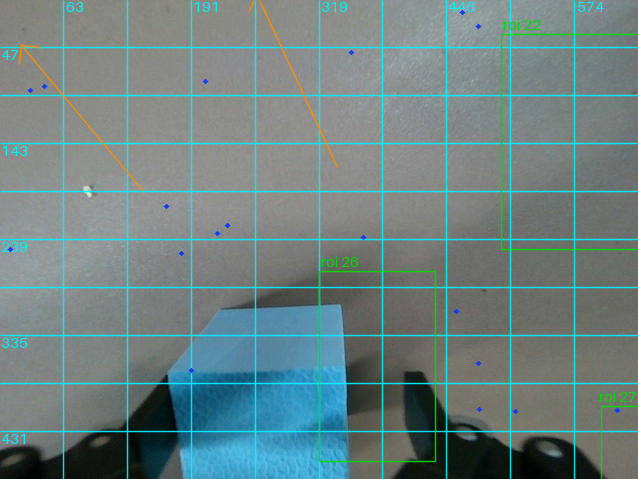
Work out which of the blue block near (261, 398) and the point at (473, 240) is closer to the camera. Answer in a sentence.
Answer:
The blue block near (261, 398) is the nearer one.
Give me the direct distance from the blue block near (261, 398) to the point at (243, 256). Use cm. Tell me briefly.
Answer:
approx 7.4 centimeters
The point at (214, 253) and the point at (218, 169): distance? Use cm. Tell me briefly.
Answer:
3.9 centimeters or so.
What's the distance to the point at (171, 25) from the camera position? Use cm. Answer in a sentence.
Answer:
That's 16.4 centimeters.
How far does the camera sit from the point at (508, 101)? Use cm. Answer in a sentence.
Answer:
Its depth is about 16.5 centimeters.
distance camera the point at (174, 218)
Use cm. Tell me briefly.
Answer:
Looks like 17.8 centimeters.
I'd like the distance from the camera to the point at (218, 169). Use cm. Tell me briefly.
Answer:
Depth: 17.4 centimeters.
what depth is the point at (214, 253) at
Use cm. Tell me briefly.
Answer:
Roughly 18.0 centimeters.
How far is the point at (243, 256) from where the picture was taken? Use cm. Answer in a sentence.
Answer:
It's about 18.0 centimeters away.
